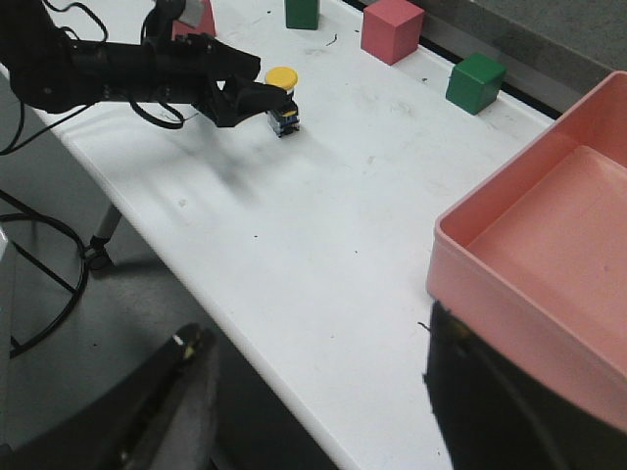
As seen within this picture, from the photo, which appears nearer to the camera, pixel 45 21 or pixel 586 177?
pixel 45 21

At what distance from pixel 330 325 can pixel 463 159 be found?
0.27 m

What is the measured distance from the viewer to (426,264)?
1.607 feet

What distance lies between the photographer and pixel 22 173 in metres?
1.54

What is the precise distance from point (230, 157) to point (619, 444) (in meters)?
0.54

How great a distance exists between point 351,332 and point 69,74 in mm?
339

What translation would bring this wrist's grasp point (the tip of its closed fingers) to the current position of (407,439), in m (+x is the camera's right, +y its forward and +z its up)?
(0.074, 0.274, -0.141)

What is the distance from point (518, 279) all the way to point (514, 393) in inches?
16.94

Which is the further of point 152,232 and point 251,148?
point 251,148

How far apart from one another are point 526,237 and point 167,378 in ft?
1.59

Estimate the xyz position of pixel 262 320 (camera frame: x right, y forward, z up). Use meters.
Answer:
(-0.045, 0.450, -0.091)

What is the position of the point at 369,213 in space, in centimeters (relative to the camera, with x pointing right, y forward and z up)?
(6.5, 52.9, 1.1)

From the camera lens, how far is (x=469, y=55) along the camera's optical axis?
666 millimetres

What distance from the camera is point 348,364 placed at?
427 mm

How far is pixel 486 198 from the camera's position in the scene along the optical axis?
44.5 cm

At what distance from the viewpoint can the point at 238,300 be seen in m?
0.46

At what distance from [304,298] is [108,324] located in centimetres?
95.6

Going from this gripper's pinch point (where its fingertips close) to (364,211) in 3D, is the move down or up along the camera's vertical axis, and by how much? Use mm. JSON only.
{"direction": "up", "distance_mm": 45}

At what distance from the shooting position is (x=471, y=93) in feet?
1.99

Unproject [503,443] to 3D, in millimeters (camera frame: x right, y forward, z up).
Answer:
(29, 74, -33)

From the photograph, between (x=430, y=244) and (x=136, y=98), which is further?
(x=430, y=244)

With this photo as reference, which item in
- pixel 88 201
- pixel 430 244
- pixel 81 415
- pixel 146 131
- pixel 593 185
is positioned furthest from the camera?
pixel 88 201

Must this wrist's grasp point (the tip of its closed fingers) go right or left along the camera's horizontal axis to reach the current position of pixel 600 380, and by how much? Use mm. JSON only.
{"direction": "right", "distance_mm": 202}

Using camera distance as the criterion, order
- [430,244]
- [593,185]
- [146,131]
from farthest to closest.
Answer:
1. [146,131]
2. [593,185]
3. [430,244]

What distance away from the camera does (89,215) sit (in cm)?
144.9

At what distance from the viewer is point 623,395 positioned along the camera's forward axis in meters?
0.33

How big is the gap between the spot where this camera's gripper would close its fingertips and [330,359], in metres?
0.33
